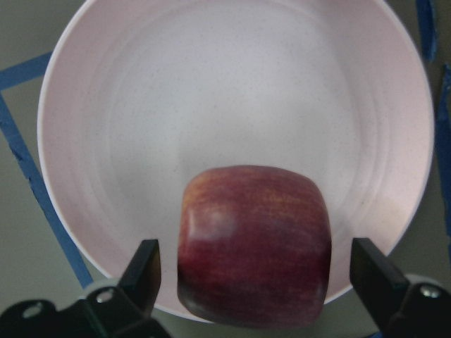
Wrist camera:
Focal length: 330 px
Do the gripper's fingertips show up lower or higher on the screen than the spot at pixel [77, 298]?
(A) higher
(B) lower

(A)

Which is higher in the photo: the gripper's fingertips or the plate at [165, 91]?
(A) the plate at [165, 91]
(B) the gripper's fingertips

(A)

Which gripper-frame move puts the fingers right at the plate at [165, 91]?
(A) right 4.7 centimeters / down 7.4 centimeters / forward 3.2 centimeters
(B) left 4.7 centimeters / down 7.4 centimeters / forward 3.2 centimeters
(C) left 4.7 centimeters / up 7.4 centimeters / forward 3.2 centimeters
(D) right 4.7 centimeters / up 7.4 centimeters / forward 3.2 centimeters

(C)

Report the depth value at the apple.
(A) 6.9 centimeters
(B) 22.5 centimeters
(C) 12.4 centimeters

(C)

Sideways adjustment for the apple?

left 0.2 centimeters

